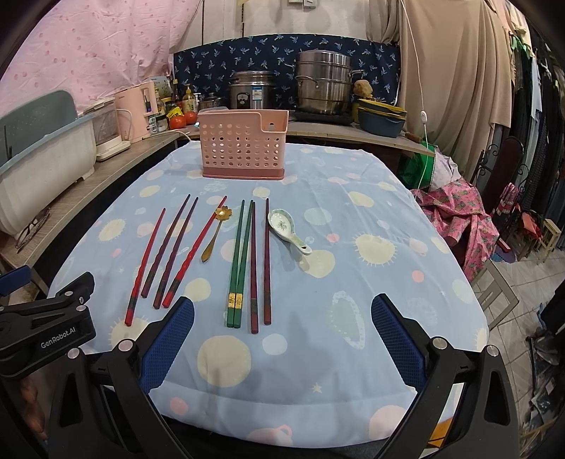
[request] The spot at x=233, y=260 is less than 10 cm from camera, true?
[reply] Nope
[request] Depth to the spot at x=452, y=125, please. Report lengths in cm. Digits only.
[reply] 93.4
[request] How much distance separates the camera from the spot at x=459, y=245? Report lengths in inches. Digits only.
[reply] 28.4
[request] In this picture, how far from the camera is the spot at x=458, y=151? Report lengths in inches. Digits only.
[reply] 38.9
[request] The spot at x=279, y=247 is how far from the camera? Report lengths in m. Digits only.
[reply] 0.302
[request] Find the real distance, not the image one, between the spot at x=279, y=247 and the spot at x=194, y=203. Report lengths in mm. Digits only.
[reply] 194
